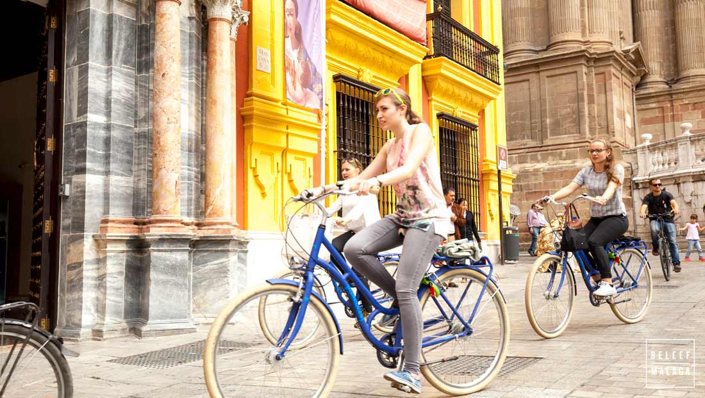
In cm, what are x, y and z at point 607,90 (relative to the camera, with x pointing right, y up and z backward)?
(976, 417, -2566)

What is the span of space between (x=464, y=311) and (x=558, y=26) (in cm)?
2457

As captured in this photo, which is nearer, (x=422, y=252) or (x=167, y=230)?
(x=422, y=252)

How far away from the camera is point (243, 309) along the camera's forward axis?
10.6 feet

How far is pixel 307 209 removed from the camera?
13.7ft

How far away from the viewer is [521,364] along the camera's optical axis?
481cm

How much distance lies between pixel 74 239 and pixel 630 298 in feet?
19.0

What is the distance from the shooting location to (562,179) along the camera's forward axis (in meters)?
24.9

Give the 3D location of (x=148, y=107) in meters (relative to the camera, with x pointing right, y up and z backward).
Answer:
(-2.30, 1.02, -7.53)

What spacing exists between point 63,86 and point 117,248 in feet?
6.33

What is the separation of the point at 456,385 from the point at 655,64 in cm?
3523

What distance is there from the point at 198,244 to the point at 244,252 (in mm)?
652

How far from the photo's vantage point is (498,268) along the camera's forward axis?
16.2 m

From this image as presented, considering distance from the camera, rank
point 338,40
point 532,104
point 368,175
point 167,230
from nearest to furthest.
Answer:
1. point 368,175
2. point 167,230
3. point 338,40
4. point 532,104

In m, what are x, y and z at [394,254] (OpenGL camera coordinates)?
(0.33, -0.43, -5.21)

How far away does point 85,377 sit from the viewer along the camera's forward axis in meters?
4.97

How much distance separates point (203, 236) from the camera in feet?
25.1

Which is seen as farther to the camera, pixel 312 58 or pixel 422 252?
pixel 312 58

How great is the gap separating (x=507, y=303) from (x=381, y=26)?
235 inches

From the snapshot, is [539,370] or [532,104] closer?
[539,370]

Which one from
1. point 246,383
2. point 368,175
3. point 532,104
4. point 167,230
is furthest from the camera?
point 532,104

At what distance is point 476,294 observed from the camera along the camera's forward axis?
421 centimetres

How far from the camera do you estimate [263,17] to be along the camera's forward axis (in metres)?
9.70
